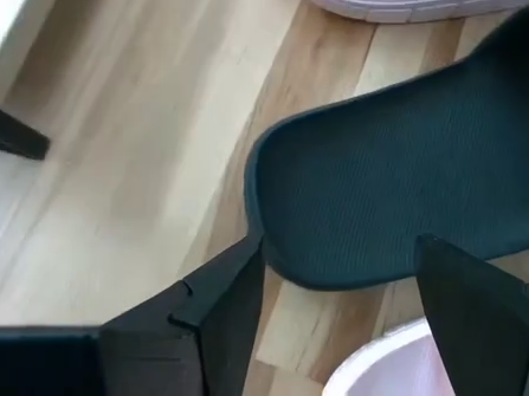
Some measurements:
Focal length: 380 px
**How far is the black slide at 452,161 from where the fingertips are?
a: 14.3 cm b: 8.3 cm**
b

